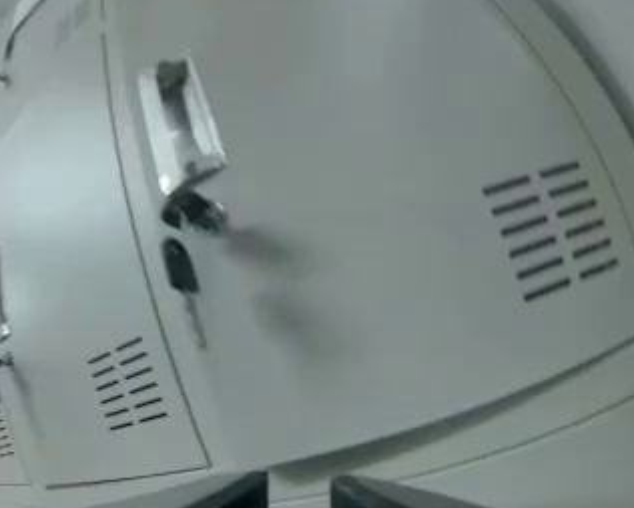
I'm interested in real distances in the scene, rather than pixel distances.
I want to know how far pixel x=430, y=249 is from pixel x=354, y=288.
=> 1.6 in
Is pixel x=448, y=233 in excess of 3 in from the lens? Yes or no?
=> yes
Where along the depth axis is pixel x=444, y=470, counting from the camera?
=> 5.1 in
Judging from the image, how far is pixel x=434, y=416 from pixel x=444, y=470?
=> 1.5 in
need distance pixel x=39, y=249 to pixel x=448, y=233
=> 13.0 in
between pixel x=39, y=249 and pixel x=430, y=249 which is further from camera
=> pixel x=39, y=249
